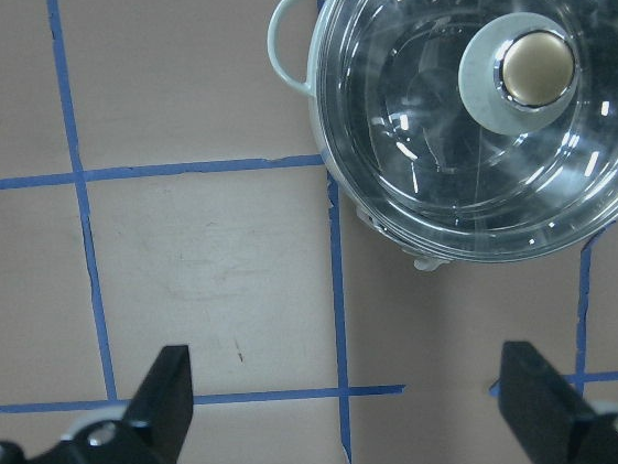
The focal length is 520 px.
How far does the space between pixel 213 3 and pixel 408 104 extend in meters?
0.204

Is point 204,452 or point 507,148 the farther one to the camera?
point 204,452

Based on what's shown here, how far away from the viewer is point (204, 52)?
0.462 meters

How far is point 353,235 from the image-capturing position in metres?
0.495

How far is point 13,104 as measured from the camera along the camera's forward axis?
18.58 inches

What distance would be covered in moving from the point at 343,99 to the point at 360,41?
0.040m

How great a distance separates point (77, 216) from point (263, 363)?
23.2 cm

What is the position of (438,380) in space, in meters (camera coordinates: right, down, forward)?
(0.132, 0.152, 0.526)

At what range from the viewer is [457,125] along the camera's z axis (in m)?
0.382

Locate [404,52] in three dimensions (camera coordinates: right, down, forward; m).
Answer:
(0.068, -0.127, 0.365)

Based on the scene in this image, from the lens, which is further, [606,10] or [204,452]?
[204,452]

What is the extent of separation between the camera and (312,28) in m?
0.458

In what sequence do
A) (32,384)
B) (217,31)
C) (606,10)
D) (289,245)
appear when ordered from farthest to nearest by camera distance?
(32,384) > (289,245) > (217,31) > (606,10)

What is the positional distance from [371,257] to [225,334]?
166 millimetres

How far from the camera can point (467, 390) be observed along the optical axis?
527mm

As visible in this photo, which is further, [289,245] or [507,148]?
[289,245]

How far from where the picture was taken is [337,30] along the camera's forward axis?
0.335m

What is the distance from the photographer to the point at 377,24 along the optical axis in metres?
0.348

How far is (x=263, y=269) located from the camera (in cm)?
50.3

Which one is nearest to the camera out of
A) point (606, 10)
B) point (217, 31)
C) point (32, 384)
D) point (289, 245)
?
point (606, 10)

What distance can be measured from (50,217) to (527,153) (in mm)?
428

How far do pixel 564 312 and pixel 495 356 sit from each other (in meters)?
0.080

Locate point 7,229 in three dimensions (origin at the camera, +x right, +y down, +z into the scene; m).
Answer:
(-0.292, -0.002, 0.496)
